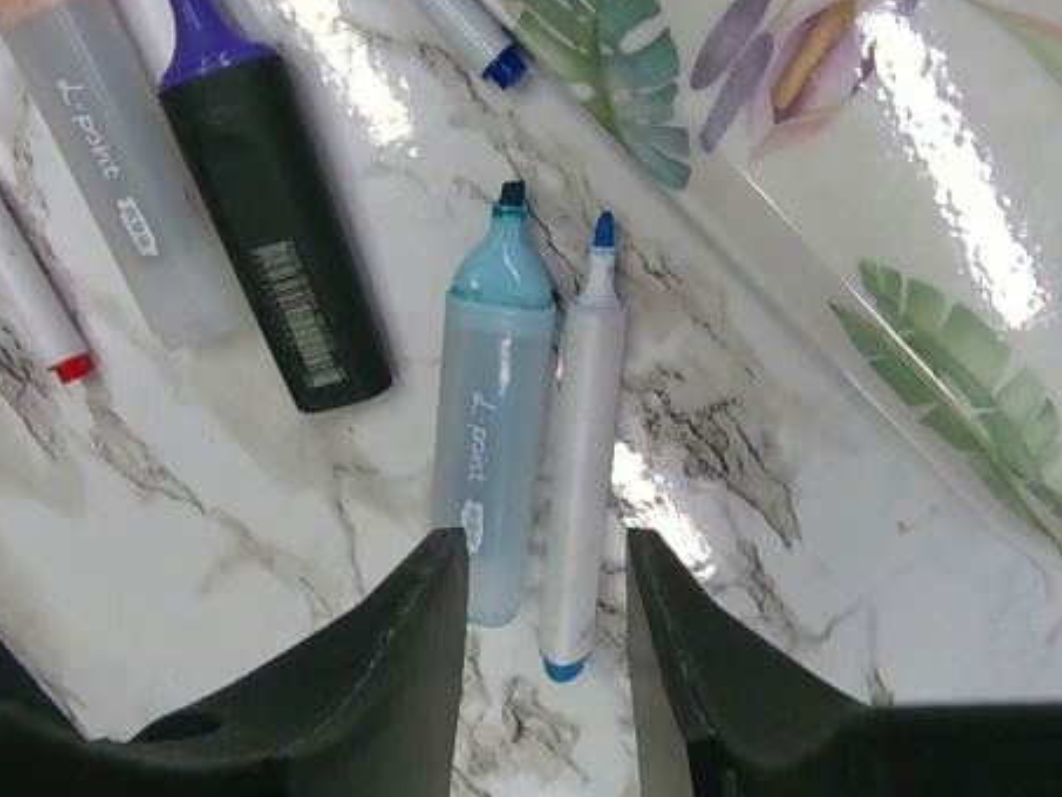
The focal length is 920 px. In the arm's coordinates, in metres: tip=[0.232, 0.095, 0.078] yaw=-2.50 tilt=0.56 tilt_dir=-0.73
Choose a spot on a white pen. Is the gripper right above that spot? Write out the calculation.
White pen: pixel (48, 329)
Going straight down, the gripper lands at: (590, 429)
Offset right in the image ≈ -0.127 m
Offset up in the image ≈ 0.022 m
Image right, in the arm's axes = (cos(yaw), sin(yaw)) = (cos(-2.50), sin(-2.50)) = (-0.801, -0.598)
Image up, in the arm's axes = (-sin(yaw), cos(yaw)) = (0.598, -0.801)
Move = offset right × image right + offset up × image up = -0.127 × (-0.801, -0.598) + 0.022 × (0.598, -0.801) = (0.115, 0.058) m
New position = tip + move = (0.232, 0.095) + (0.115, 0.058) = (0.347, 0.153) m
Distance to move = √(0.115² + 0.058²) = 0.129 m
Lined up (within 0.02 m)? 0.129 ≥ 0.02, so no
